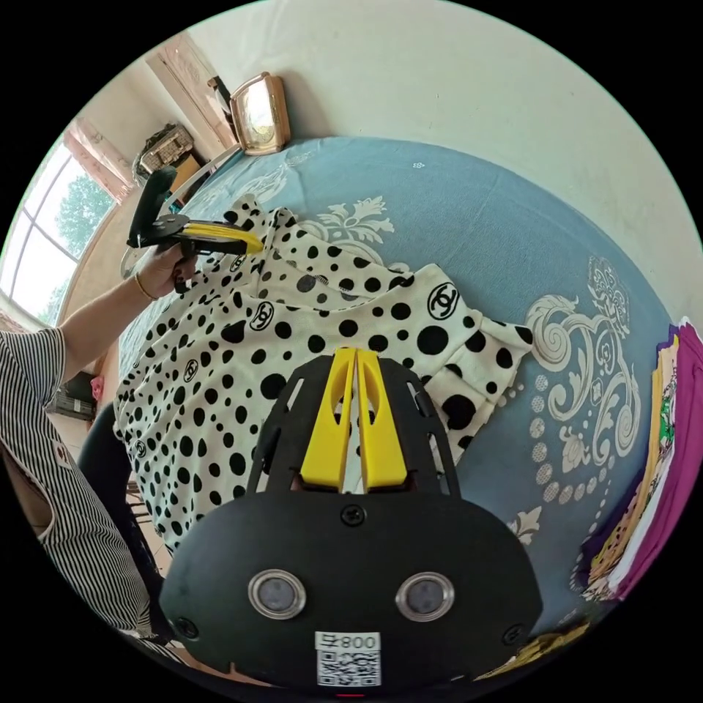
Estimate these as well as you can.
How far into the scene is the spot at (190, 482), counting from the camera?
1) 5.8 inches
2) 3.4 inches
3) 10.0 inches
3) 10.0 inches
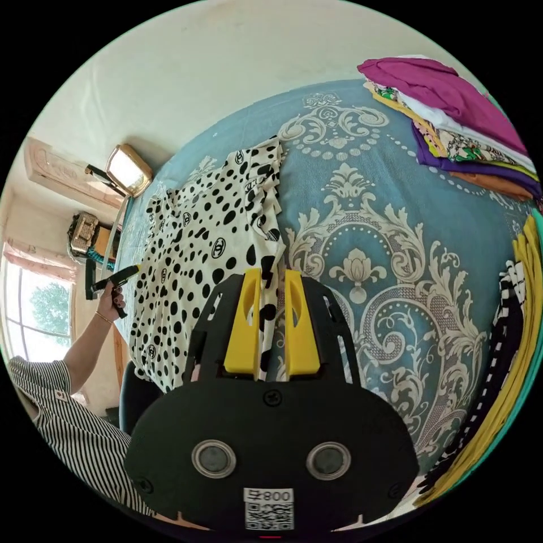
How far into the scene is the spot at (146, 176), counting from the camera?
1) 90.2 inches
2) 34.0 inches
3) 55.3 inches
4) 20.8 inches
2) 34.0 inches
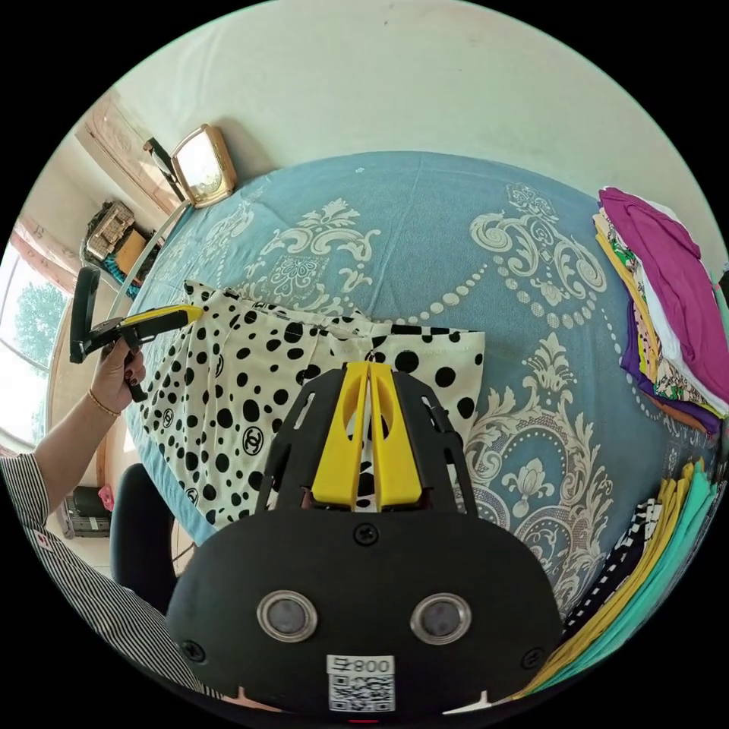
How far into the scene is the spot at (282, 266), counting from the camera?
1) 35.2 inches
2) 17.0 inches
2) 17.0 inches
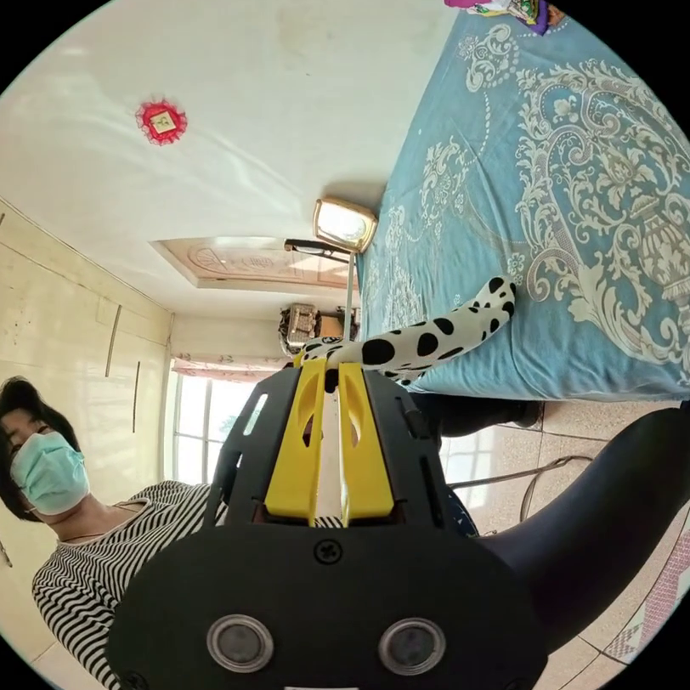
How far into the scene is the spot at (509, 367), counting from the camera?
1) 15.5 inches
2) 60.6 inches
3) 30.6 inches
1) 15.5 inches
